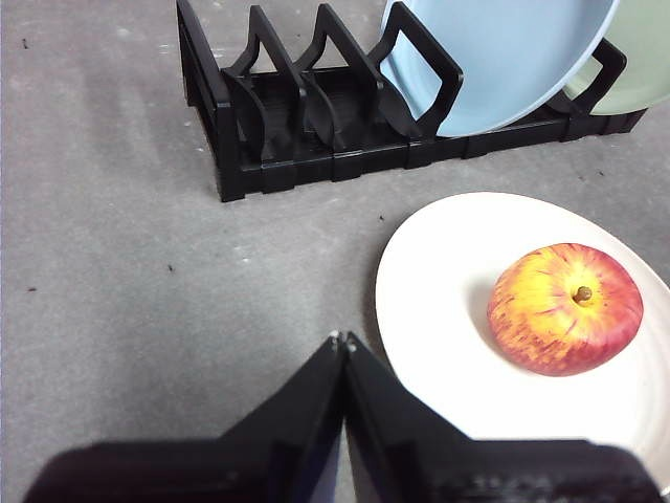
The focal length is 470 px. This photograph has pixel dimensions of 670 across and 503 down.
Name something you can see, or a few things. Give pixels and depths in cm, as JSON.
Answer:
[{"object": "apple", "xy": [565, 308], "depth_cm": 24.2}, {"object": "plate", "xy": [450, 304], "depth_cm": 30.2}]

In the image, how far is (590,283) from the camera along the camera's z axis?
0.816ft

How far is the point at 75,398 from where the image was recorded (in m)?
0.233

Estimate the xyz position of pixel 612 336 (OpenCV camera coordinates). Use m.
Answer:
(0.133, 0.042, 0.237)

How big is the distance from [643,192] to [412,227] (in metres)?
0.239

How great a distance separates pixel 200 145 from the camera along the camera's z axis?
1.165 feet

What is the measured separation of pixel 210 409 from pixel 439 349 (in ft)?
0.432

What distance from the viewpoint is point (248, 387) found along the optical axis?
251 mm

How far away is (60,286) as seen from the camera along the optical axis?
267 millimetres

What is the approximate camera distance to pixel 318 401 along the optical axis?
0.092 meters

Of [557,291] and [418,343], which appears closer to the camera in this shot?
[557,291]

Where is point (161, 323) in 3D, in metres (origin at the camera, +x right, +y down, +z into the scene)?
(-0.100, 0.039, 0.264)

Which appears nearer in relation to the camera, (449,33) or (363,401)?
(363,401)

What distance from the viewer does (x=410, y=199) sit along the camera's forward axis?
35.9 cm

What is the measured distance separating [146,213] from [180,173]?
0.138ft

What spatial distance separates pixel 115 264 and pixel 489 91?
0.954ft

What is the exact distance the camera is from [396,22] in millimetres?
388

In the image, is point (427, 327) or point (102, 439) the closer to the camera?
point (102, 439)
